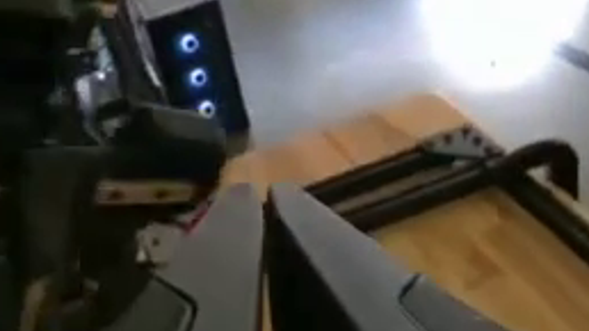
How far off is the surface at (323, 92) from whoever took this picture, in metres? 2.626
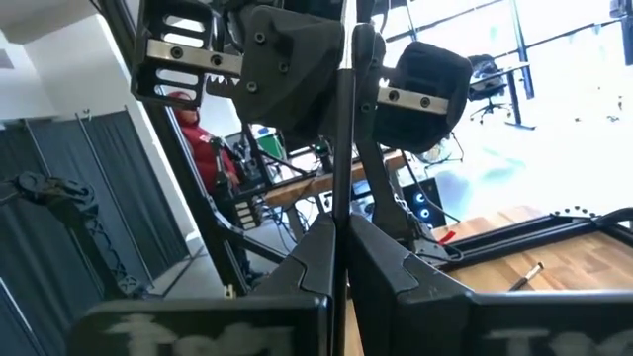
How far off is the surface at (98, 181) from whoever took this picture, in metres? 2.811
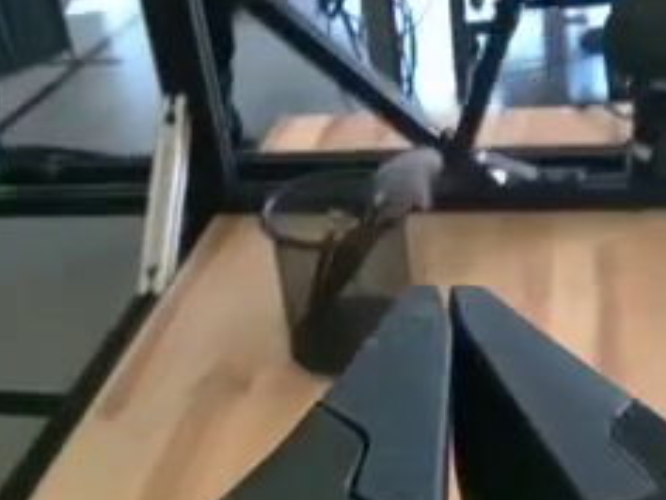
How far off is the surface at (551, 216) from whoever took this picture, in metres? 0.686
